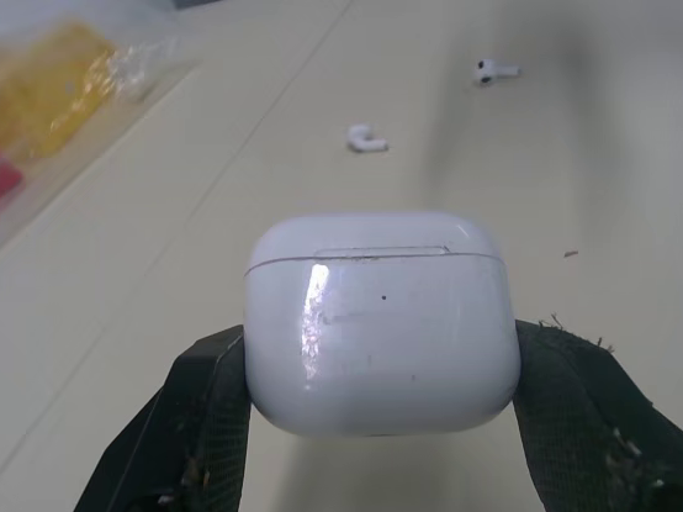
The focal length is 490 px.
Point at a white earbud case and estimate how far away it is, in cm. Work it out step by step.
Pixel: (381, 332)
Endpoints: (244, 328), (513, 320)
Span in pixels = sqrt((513 - 244)^2 + (328 - 320)^2) = 269 px
Physical span ≈ 4.9 cm
Depth = focal length * physical span / span in pixels = 490 * 4.9 / 269 = 8.9 cm
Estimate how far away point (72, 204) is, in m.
0.38
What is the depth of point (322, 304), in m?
0.08
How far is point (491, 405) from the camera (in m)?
0.09
